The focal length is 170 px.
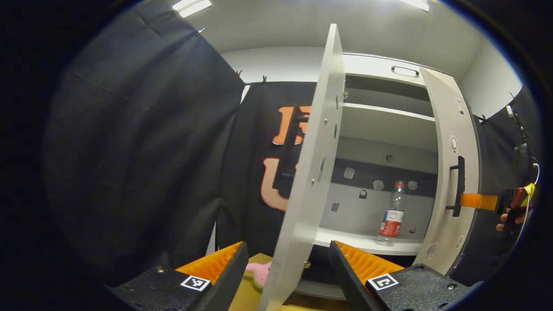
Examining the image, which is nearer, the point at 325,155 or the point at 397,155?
the point at 325,155

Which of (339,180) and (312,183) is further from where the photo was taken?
(339,180)

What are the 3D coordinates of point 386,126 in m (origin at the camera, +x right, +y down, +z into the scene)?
(0.370, -0.118, 0.469)

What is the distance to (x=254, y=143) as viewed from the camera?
1008mm

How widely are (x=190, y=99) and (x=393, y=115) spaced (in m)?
0.809

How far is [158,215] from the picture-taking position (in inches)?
20.26

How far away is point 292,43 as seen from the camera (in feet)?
5.593

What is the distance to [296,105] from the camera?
0.980 metres

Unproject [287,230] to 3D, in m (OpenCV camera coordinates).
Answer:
(0.010, 0.089, 0.159)

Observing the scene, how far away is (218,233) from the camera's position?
0.840m

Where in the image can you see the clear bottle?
(393, 214)

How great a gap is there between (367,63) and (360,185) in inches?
20.87

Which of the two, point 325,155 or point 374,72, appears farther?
point 374,72

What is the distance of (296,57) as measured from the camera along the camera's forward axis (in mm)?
1589

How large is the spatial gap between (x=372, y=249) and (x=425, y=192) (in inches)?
16.19

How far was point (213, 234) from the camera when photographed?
83.0 cm

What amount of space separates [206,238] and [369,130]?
989 millimetres

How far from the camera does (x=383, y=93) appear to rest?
493mm
